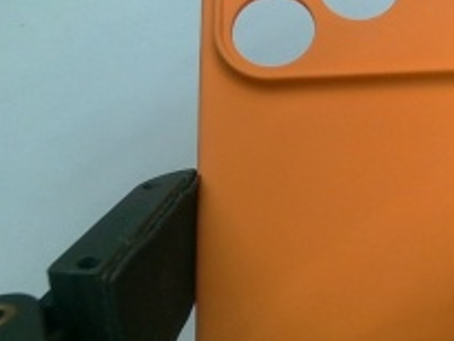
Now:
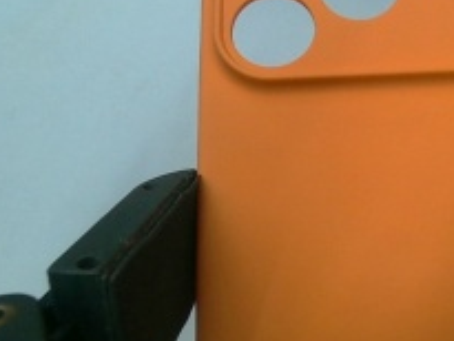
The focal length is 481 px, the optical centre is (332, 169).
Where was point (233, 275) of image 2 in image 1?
moved
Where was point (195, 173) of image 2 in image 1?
on the gripper
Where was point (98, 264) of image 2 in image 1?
on the gripper
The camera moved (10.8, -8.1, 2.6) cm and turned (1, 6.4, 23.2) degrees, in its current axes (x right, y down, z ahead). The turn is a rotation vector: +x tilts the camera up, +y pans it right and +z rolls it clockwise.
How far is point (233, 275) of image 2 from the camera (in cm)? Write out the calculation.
Same point in image 1: it moved, so can't triangulate
Depth: about 8.0 cm
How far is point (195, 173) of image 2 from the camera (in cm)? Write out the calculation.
Same point in image 1: it moves with the camera, so can't triangulate
Depth: about 8.7 cm
